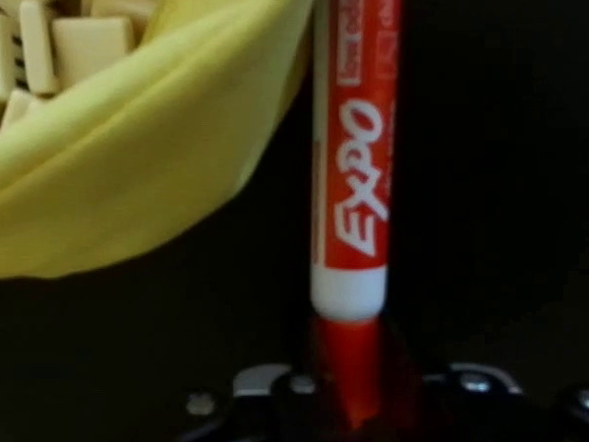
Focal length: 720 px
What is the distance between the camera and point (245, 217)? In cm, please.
18.4 centimeters.

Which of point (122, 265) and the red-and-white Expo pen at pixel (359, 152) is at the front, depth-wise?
The red-and-white Expo pen at pixel (359, 152).

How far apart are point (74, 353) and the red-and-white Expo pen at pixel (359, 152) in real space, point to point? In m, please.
0.099 meters.

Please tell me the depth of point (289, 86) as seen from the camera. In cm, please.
15.5 centimeters.

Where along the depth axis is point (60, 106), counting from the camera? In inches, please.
4.6 inches.

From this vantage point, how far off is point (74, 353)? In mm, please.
195 millimeters.

